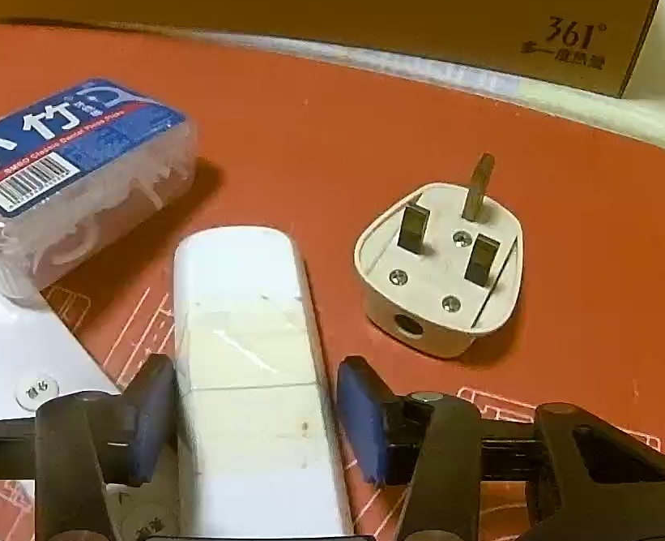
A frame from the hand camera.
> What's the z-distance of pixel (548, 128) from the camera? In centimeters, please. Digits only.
23
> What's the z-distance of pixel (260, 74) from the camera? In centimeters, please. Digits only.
25
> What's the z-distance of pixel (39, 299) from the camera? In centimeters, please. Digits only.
17
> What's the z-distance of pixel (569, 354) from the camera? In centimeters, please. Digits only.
18
